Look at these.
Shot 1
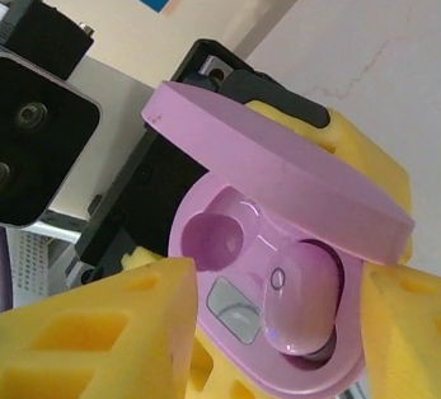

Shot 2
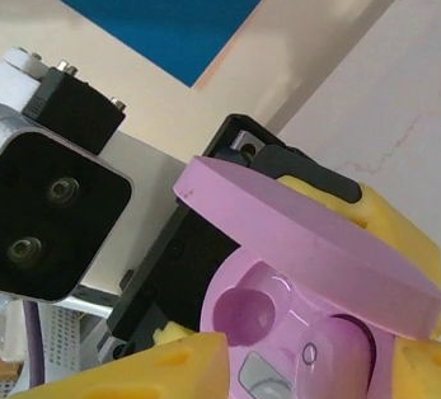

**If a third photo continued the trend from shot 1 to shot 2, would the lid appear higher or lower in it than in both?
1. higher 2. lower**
2

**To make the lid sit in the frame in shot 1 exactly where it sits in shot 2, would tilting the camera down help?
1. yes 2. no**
2

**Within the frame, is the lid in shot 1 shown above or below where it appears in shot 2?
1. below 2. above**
2

